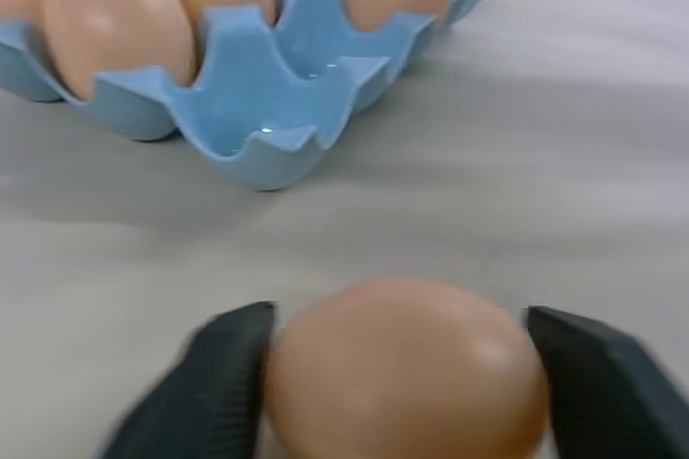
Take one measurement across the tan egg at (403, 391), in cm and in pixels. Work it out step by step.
Actual size ~ 4.9 cm
Opposite edges: (265, 391), (547, 391)
Size in pixels = 547 - 265 = 282 px
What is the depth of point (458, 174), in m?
0.165
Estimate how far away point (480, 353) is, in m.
0.081
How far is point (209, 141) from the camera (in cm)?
14.0
